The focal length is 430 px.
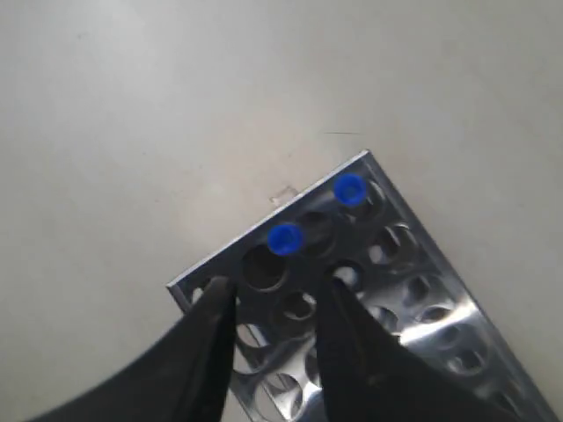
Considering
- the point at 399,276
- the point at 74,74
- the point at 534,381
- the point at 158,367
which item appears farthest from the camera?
the point at 74,74

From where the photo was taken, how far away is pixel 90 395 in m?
0.065

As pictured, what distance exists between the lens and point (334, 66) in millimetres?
281

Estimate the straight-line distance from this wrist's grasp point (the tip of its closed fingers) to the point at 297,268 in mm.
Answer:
72

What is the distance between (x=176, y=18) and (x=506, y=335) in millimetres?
291

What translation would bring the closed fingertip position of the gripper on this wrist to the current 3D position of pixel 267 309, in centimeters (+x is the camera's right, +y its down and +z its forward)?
(-0.5, 2.0, 7.2)

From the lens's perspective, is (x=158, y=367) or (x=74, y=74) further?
(x=74, y=74)

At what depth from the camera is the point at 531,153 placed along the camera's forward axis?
26.8 cm

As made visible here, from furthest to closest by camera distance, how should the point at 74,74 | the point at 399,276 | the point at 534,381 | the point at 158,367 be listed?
1. the point at 74,74
2. the point at 534,381
3. the point at 399,276
4. the point at 158,367

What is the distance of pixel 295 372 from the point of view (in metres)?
0.190

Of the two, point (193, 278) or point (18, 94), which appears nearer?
point (193, 278)

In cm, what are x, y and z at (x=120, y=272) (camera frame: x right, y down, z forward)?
(-10.5, 5.2, 28.4)

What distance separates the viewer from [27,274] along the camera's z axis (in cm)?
28.9

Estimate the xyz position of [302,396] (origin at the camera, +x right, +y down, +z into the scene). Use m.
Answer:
(0.009, 0.089, 0.191)

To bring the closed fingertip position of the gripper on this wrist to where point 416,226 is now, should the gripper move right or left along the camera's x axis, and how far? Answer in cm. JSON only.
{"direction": "right", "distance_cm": 6.0}

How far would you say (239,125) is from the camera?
284mm

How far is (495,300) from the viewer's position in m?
0.266

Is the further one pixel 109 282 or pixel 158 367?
pixel 109 282

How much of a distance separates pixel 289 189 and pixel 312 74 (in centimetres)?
7.6

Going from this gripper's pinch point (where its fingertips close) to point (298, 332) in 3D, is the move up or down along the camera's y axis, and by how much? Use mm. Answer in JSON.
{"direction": "down", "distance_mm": 30}

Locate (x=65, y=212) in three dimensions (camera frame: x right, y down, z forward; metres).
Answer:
(-0.143, 0.013, 0.290)

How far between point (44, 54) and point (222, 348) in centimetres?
28.6

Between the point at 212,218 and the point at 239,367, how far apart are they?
0.110 meters

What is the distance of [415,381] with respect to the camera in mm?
71

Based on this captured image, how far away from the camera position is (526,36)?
0.271 meters

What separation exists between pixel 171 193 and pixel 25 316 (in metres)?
0.125
